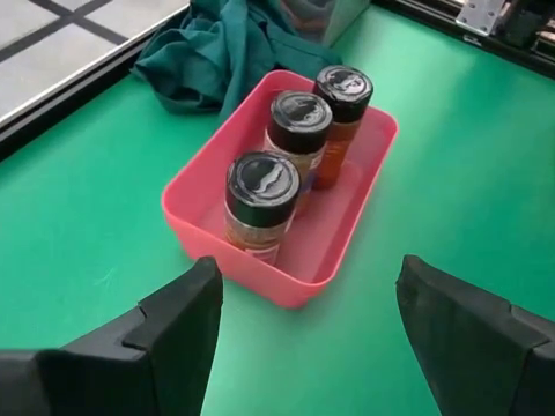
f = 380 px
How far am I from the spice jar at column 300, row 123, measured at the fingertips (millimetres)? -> roughly 160 mm
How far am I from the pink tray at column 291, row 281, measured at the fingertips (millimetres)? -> roughly 125 mm
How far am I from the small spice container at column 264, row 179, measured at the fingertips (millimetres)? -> roughly 117 mm
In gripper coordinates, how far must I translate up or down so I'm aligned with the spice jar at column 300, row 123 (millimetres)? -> 26 mm up
